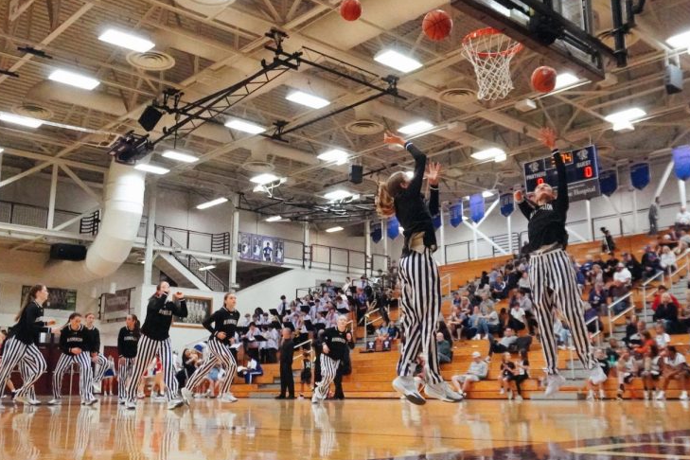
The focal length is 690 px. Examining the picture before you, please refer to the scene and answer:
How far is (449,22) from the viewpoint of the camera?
311 inches

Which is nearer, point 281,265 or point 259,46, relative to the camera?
point 259,46

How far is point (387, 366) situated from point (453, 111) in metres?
7.28

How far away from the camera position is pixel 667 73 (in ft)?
44.3

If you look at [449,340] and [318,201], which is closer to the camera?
[449,340]

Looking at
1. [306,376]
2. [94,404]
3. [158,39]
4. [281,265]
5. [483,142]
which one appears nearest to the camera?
[94,404]

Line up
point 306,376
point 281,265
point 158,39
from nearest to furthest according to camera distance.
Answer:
point 158,39
point 306,376
point 281,265

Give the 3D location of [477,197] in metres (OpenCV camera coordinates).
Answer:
(4.40, -1.09, 22.79)

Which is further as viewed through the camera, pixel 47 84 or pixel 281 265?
pixel 281 265

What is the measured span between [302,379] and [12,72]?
9.74m

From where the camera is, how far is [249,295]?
85.1ft

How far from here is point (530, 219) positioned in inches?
257

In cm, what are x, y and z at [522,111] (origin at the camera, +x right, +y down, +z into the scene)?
(503, -335, 1929)

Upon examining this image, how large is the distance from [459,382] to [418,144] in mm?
9382

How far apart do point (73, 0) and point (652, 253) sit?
47.8ft

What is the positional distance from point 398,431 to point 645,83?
1505 centimetres

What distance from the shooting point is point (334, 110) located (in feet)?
60.6

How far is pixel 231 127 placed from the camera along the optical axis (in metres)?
19.2

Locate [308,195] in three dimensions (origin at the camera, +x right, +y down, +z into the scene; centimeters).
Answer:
(-147, -141, 2814)

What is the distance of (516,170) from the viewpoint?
24.8 metres

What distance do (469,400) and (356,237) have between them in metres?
19.8

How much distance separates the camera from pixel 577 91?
1759 centimetres

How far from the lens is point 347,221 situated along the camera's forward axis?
29.3 meters
